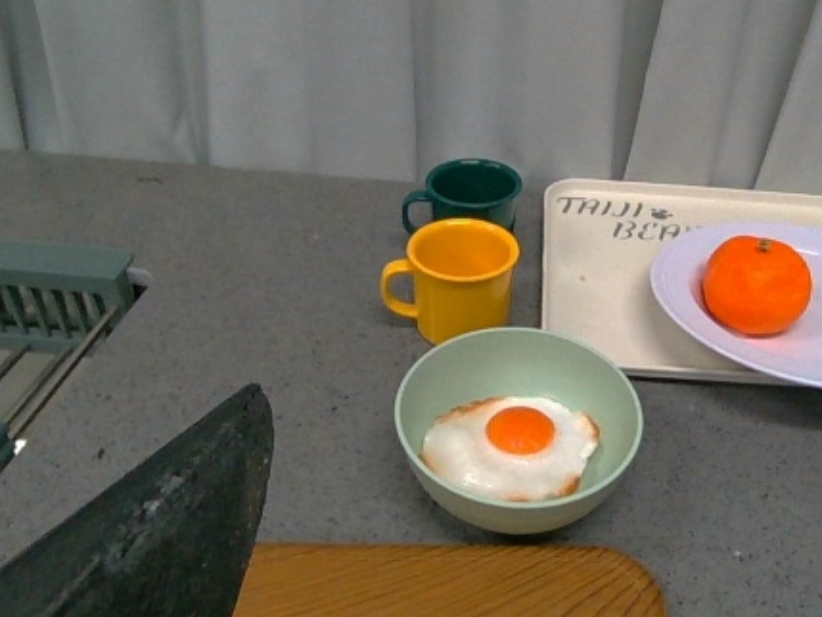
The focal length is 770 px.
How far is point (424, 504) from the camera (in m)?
0.422
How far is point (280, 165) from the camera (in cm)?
75.4
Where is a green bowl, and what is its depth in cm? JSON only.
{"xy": [508, 359], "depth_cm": 46.9}
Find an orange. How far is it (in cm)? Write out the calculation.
Location: (755, 280)
Endpoints: (704, 285), (811, 285)
Size in the image = 811 − 704 = 107 px
True size ≈ 7.4 cm
Depth = focal length × true size / size in the image = 770 × 7.4 / 107 = 53.3 cm
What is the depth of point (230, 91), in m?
0.713
